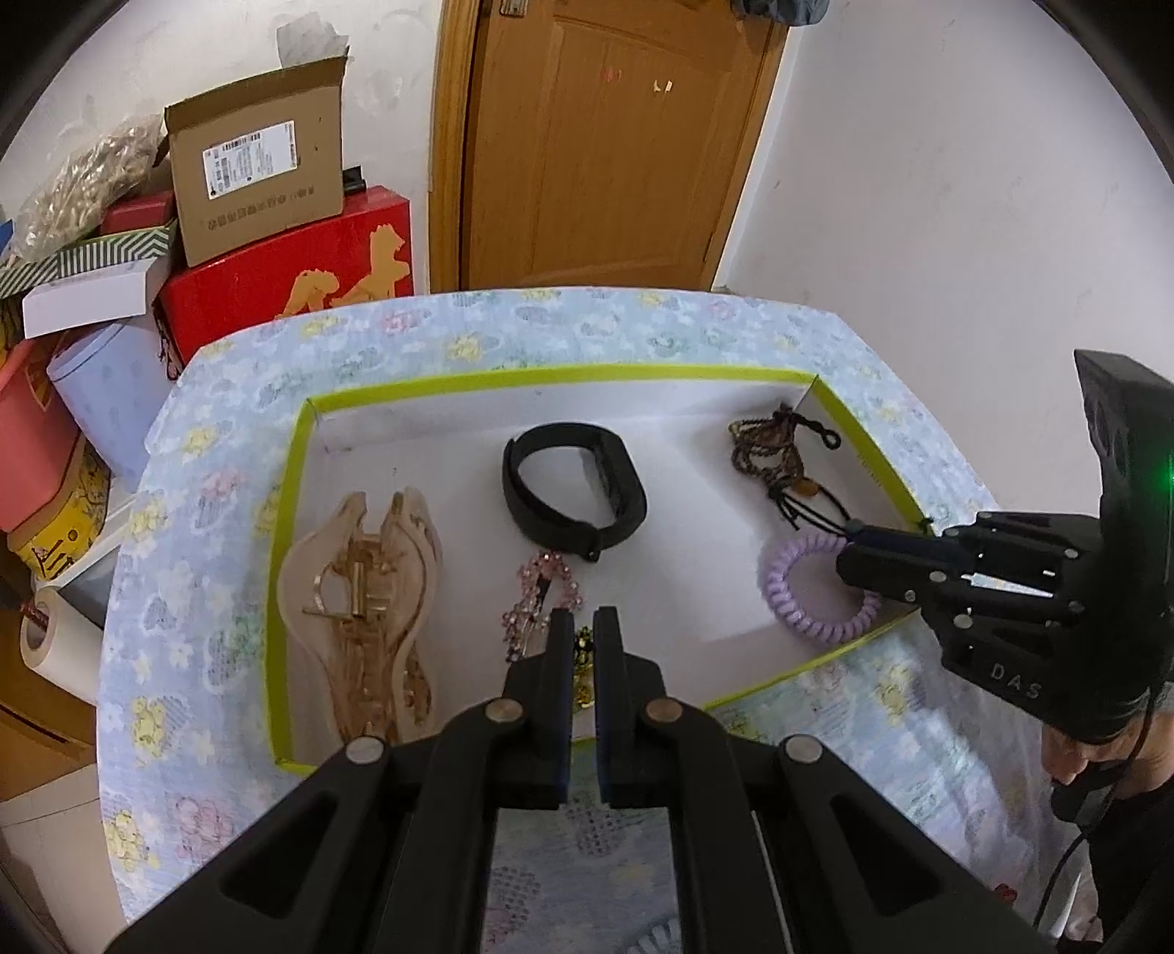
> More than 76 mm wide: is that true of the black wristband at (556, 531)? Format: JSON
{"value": false}
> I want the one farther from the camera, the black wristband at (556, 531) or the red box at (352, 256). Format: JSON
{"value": "red box"}
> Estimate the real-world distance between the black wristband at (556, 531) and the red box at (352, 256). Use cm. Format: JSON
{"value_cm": 62.0}
